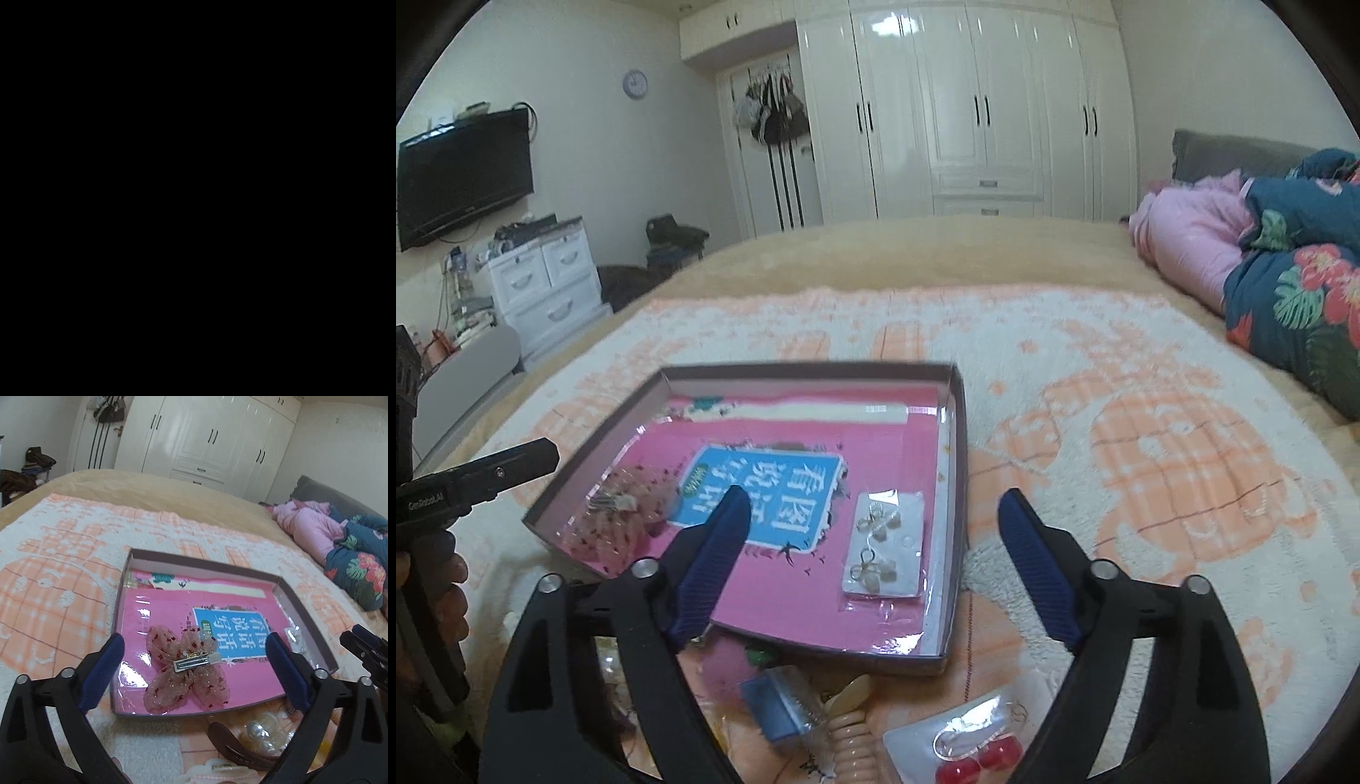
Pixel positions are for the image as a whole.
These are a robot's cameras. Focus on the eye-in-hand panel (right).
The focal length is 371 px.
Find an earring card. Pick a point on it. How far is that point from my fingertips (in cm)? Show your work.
Where the fingertips would meet: at (876, 499), depth ≈ 12.9 cm
Earring card: at (887, 546), depth ≈ 18.6 cm
Forward = object depth - fingertip depth = 18.6 - 12.9 = 5.7 cm
Right of the fingertips ≈ 0.5 cm
Down from the fingertips ≈ 4.3 cm
Distance = √(forward² + right² + down²) = √(5.7² + 0.5² + 4.3²) = 7.2 cm
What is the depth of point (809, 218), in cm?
292.1
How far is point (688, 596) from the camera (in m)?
0.065
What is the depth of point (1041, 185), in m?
2.054
